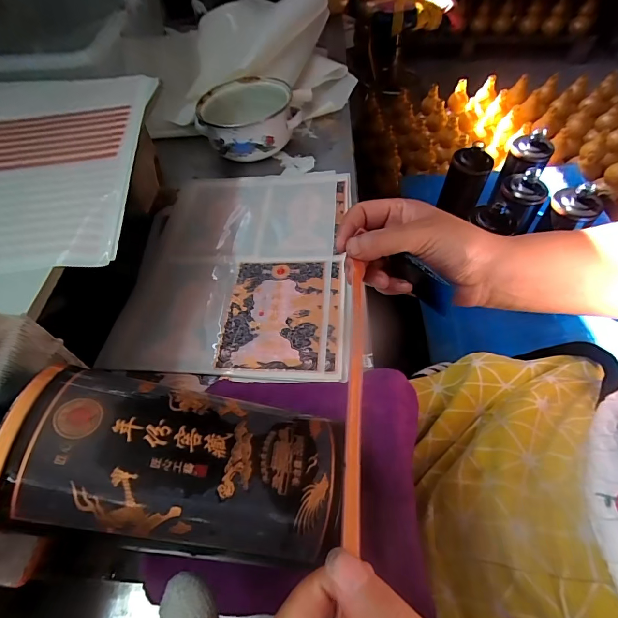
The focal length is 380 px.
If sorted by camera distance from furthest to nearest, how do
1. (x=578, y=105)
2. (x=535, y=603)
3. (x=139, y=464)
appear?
(x=578, y=105) > (x=535, y=603) > (x=139, y=464)

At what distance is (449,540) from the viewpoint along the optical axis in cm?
30.8

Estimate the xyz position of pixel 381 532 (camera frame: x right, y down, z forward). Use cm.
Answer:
(4.3, 13.3, 22.8)

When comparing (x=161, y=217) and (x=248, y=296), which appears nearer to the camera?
(x=248, y=296)

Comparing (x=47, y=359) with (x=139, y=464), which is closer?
(x=139, y=464)

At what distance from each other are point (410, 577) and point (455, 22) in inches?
76.63

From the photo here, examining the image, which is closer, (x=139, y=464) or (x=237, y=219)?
(x=139, y=464)

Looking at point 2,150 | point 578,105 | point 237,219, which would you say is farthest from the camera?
point 578,105

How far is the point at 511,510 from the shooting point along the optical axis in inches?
10.86

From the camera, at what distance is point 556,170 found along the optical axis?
3.156ft

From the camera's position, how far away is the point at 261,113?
0.587 m

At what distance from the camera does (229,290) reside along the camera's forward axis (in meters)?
0.405

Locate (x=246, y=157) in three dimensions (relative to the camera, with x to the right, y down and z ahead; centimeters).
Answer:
(-9.0, -21.8, 54.5)

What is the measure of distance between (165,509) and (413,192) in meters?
1.034

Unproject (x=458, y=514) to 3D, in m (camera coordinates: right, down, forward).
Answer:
(0.122, 0.167, 0.313)

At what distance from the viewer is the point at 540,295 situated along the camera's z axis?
294 mm

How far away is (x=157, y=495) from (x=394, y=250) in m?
0.210

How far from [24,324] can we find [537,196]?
761 mm

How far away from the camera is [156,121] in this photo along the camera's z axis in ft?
1.922

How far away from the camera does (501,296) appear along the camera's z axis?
0.295 m

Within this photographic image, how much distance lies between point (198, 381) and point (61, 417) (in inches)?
6.96

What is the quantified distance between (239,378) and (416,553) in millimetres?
188

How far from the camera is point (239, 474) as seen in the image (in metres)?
0.179
